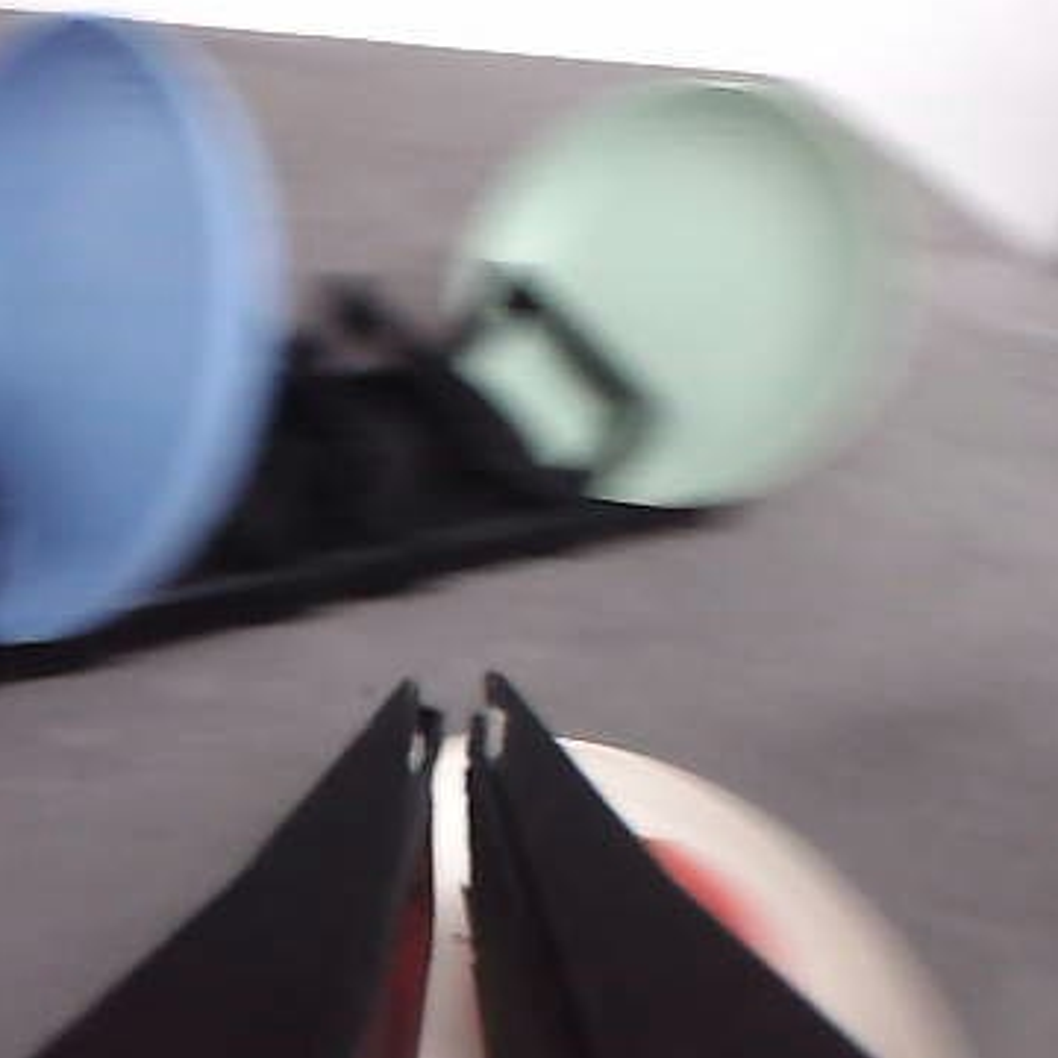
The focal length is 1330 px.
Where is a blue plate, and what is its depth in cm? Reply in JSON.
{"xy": [72, 274], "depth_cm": 45.6}
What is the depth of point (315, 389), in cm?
49.4
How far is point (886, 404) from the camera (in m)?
0.773
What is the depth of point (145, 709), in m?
0.443
